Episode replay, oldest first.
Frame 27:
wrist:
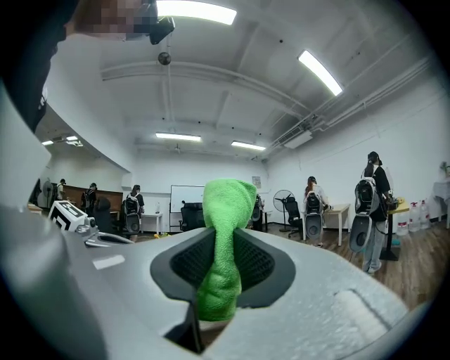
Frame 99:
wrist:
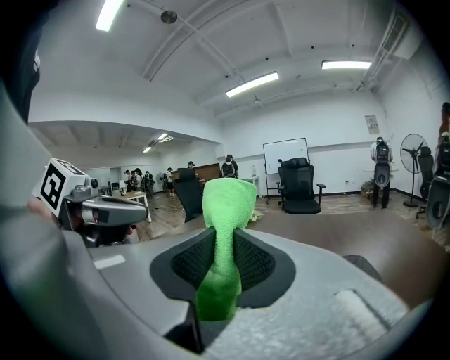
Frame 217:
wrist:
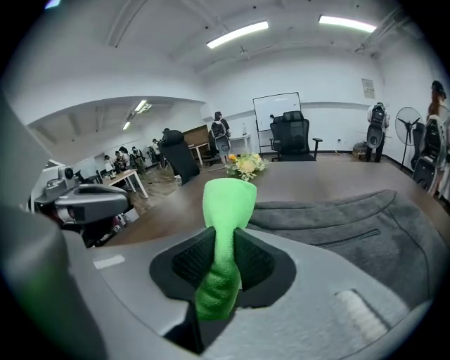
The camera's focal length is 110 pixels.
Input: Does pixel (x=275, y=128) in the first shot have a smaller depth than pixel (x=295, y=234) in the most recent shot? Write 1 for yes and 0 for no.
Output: 0
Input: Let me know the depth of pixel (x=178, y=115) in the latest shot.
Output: 3.96 m
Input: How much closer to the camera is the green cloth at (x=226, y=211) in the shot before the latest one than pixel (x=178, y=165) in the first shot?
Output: 3.66 m
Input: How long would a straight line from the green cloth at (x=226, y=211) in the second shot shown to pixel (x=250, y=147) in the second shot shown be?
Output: 3.57 m
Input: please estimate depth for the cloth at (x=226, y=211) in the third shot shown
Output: 0.11 m
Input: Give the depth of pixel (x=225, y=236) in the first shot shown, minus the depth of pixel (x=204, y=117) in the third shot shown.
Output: -3.24 m
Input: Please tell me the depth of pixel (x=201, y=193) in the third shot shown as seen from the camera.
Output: 0.43 m
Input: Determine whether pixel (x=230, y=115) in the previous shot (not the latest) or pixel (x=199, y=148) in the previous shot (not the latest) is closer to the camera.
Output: Pixel (x=230, y=115) in the previous shot (not the latest)
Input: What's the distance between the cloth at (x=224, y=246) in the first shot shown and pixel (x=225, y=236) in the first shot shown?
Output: 0.01 m
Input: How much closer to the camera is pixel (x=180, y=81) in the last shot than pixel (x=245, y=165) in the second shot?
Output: 1.54 m
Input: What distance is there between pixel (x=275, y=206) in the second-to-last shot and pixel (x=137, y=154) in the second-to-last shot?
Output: 6.72 m
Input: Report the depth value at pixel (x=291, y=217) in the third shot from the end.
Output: 2.58 m
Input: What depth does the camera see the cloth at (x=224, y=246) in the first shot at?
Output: 0.10 m
